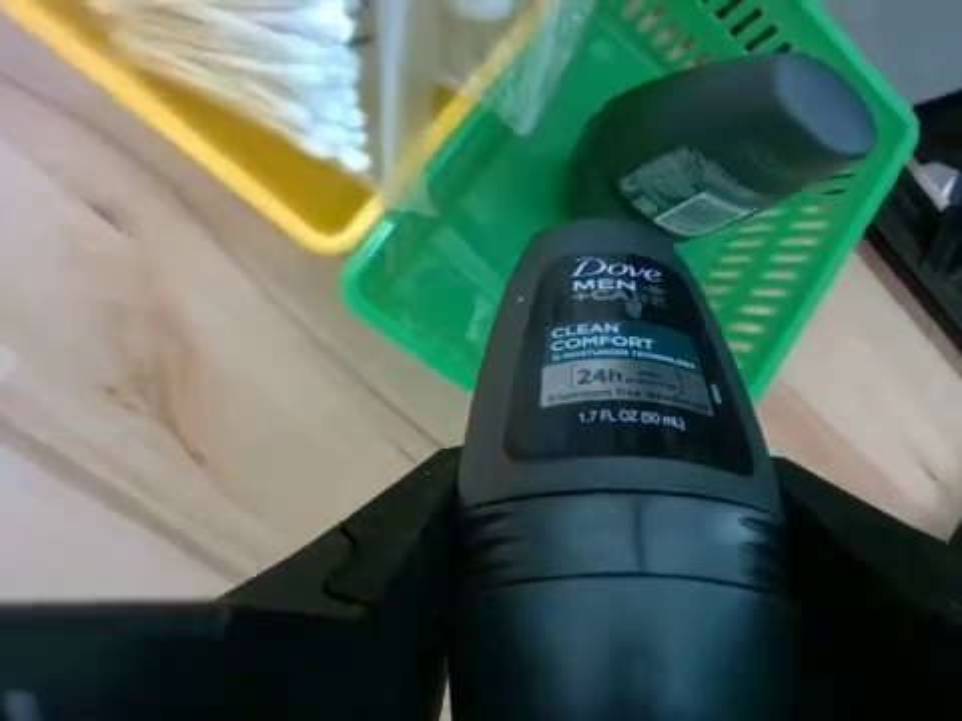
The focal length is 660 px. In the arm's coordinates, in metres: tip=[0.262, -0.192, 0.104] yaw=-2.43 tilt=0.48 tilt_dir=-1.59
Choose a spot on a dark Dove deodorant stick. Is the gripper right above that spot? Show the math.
Dark Dove deodorant stick: pixel (610, 429)
Where the gripper would land: (608, 474)
Error right in the image ≈ -0.011 m
Error up in the image ≈ 0.011 m
Image right, in the arm's axes = (cos(yaw), sin(yaw)) = (cos(-2.43), sin(-2.43)) = (-0.757, -0.653)
Image up, in the arm's axes = (-sin(yaw), cos(yaw)) = (0.653, -0.757)
Move = error right × image right + error up × image up = -0.011 × (-0.757, -0.653) + 0.011 × (0.653, -0.757) = (0.016, -0.001) m
New position = tip + move = (0.262, -0.192) + (0.016, -0.001) = (0.278, -0.193) m
Length of the move = √(0.016² + (-0.001)²) = 0.016 m
Lined up (within 0.02 m)? 0.016 < 0.02, so yes
